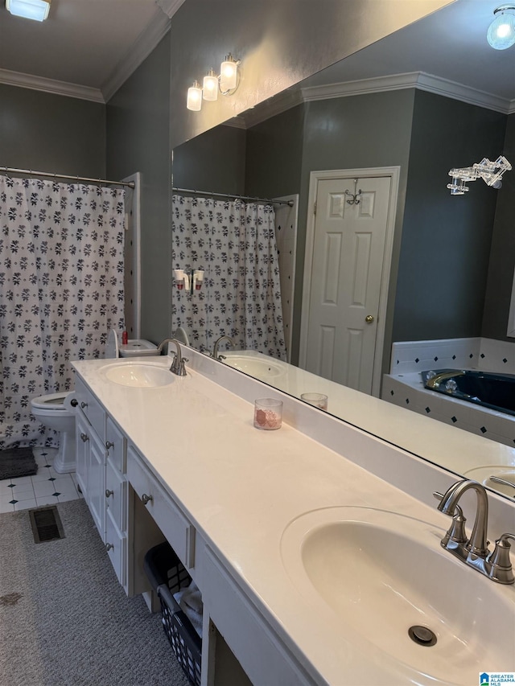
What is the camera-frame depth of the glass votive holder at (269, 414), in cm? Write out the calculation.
Edge pixels: (267, 398), (267, 430)
Actual span across the line of sight: about 11.2 cm
Span in the image = 430 - 398 = 32 px
Focal length: about 470 px
Distance = focal length * actual span / span in the image = 470 * 11.2 / 32 = 164.5 cm
